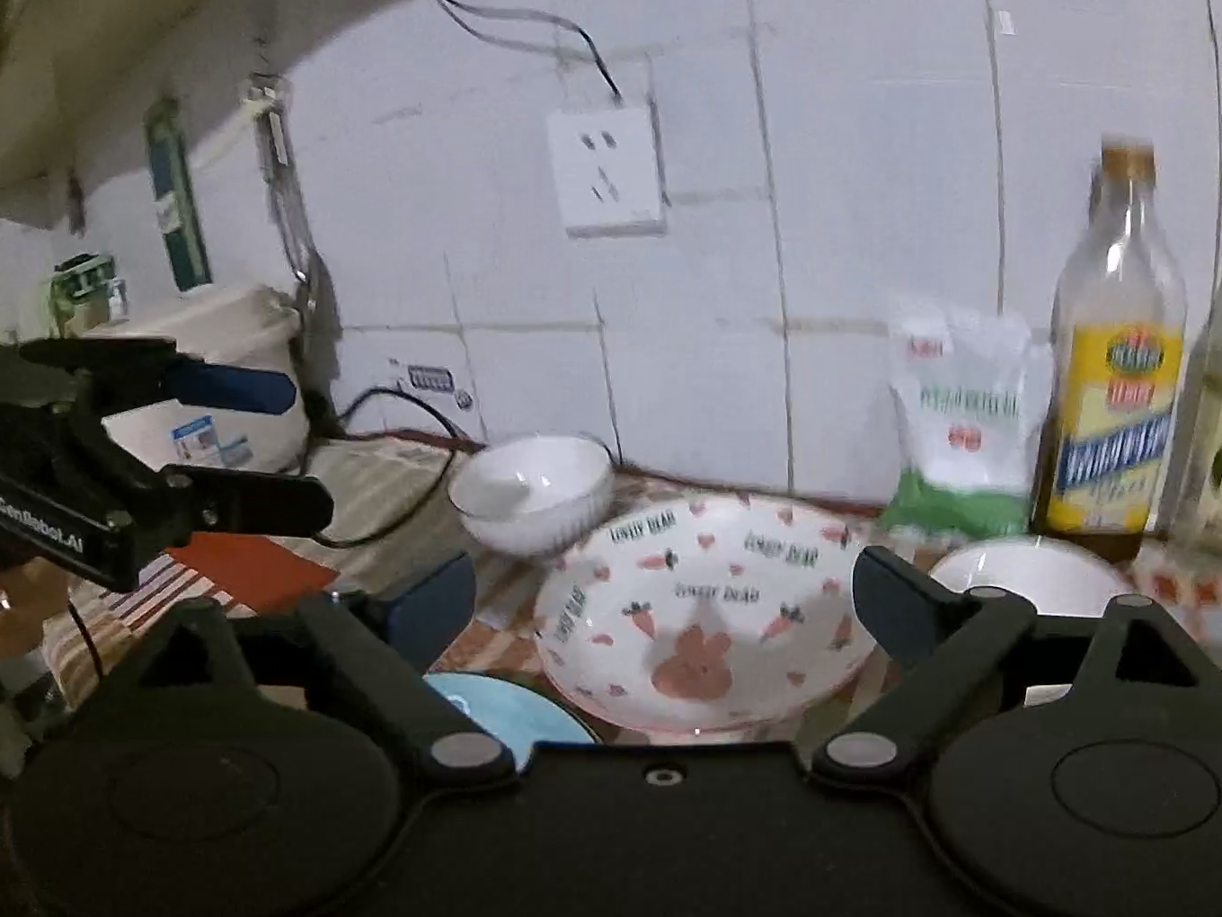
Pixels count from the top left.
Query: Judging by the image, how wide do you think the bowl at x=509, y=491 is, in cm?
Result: ~11.7 cm.
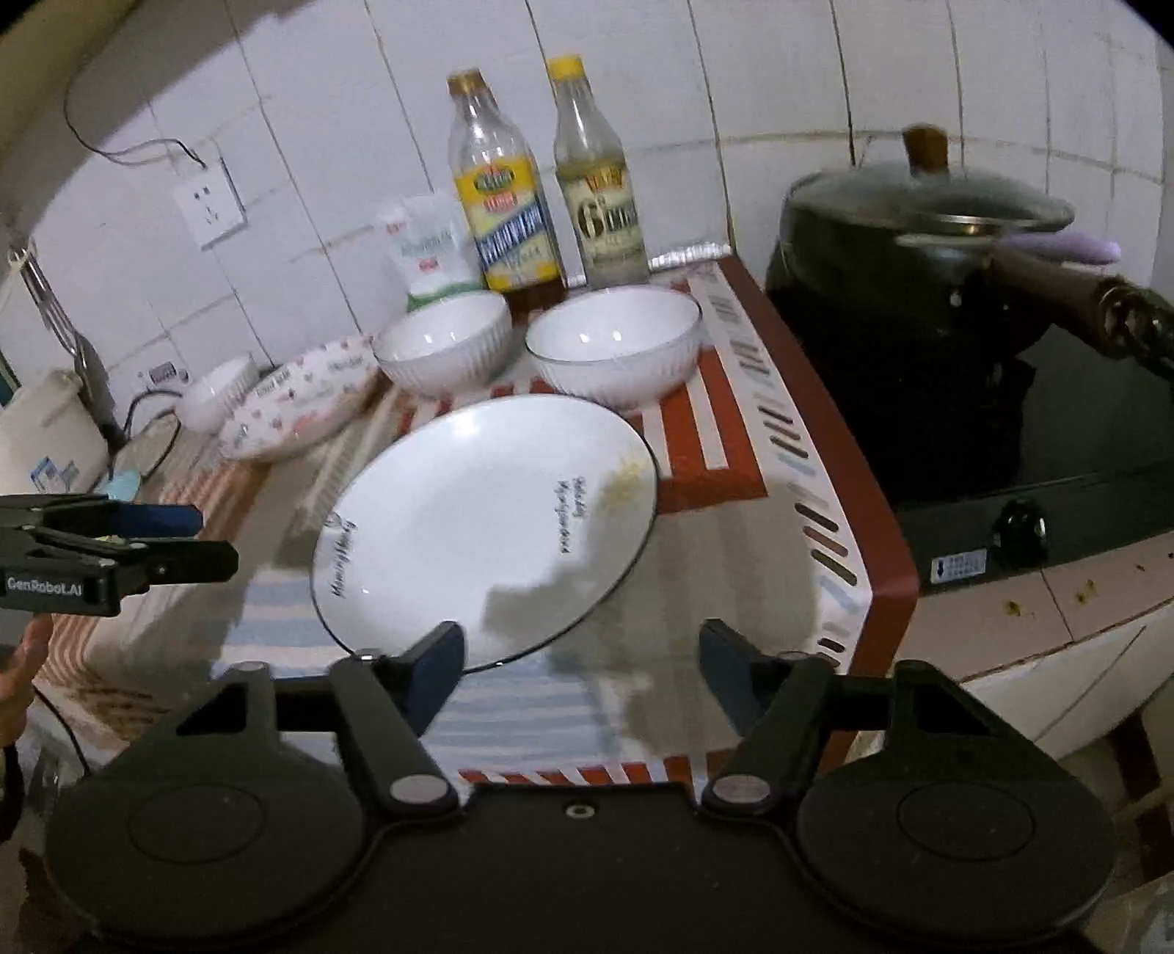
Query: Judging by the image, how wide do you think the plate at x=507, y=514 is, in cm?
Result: ~19.8 cm.
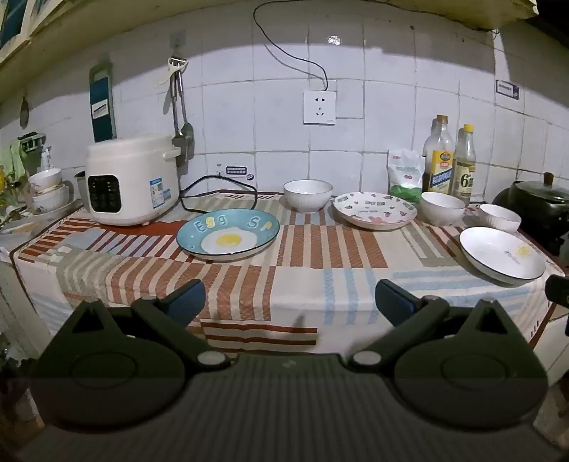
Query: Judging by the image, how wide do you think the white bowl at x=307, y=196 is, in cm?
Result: ~10.8 cm.
